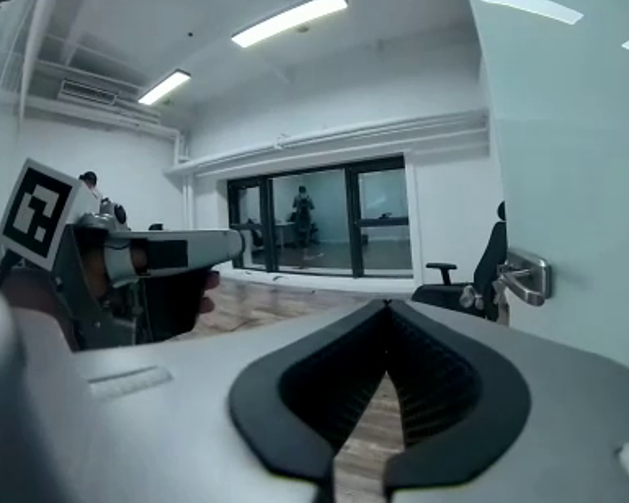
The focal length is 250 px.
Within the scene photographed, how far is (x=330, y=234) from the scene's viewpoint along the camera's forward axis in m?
3.558

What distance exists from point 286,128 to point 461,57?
7.779 feet

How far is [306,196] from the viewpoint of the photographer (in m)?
3.632

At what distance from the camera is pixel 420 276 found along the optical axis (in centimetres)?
265.0

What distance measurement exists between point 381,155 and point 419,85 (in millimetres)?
949

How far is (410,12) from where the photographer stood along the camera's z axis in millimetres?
1627

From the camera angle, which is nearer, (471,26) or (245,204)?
(471,26)

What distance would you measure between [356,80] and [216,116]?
2.571 meters

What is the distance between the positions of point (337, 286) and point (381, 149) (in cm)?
180.2

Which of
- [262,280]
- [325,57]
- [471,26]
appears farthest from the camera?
[262,280]

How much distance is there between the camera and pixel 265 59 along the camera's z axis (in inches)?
106.63

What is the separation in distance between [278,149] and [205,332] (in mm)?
2240

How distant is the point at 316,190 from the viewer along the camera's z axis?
11.528ft

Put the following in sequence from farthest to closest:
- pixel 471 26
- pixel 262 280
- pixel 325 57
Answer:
pixel 262 280, pixel 325 57, pixel 471 26

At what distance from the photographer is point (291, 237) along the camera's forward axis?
3.954 meters

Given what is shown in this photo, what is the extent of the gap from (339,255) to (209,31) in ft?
10.727

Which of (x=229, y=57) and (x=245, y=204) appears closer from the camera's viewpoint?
(x=229, y=57)

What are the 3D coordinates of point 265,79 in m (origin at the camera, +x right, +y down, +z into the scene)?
(-0.873, -2.437, 3.175)

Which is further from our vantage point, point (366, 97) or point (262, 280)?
point (262, 280)

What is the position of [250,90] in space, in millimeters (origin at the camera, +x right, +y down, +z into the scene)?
(-1110, -2339, 3353)

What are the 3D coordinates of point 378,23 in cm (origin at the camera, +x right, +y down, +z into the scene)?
(52.1, -243.0, 189.2)

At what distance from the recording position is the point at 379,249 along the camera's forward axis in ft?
10.506

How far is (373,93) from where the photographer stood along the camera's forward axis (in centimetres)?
239.8
